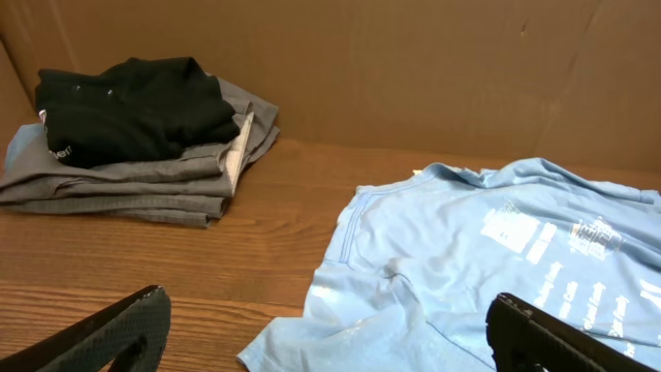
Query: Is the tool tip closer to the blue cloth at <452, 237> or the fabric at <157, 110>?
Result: the blue cloth
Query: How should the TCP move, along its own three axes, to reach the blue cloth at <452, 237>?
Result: right 5.8 inches, down 6.3 inches and forward 10.5 inches
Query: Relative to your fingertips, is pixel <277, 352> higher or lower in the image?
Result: lower
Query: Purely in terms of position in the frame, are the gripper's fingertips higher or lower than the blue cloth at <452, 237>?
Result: lower
